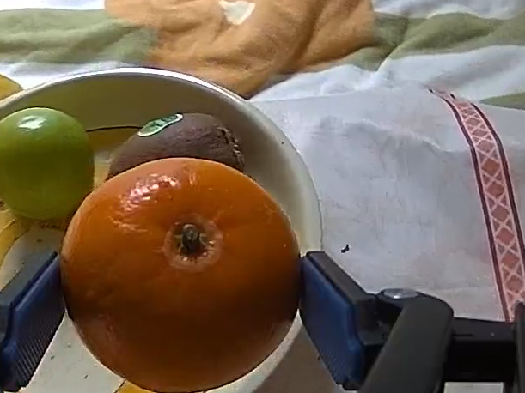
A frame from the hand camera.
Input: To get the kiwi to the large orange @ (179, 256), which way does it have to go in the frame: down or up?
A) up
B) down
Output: B
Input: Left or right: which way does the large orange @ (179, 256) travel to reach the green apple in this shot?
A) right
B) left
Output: B
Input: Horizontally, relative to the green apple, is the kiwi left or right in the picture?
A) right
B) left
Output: A
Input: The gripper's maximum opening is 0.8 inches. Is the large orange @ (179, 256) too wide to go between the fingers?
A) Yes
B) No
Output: A
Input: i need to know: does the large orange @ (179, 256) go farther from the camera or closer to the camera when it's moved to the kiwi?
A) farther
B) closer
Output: A
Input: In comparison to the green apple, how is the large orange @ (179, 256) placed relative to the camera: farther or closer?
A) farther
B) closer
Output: B
